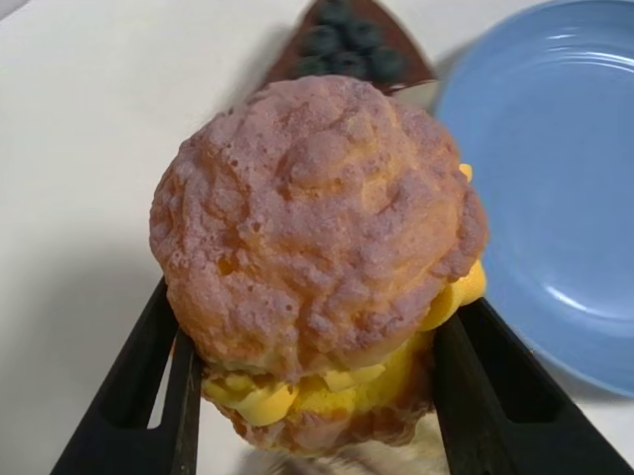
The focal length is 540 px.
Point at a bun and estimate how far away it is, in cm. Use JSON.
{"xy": [315, 235], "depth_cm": 9.1}
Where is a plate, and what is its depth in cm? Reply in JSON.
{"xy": [633, 193], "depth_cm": 26.7}
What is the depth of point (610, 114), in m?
0.28
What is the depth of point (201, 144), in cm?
10.4
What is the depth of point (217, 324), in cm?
9.8
